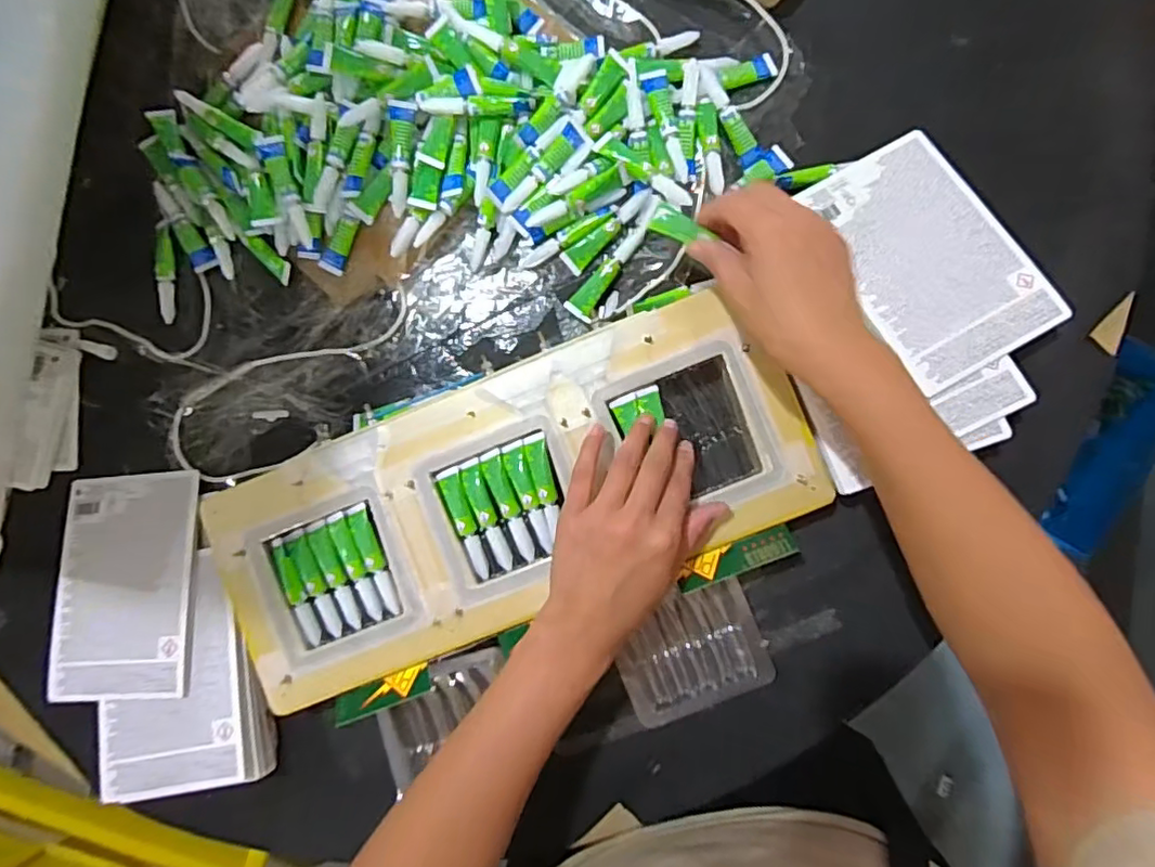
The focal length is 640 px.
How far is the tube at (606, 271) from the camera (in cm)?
47.7
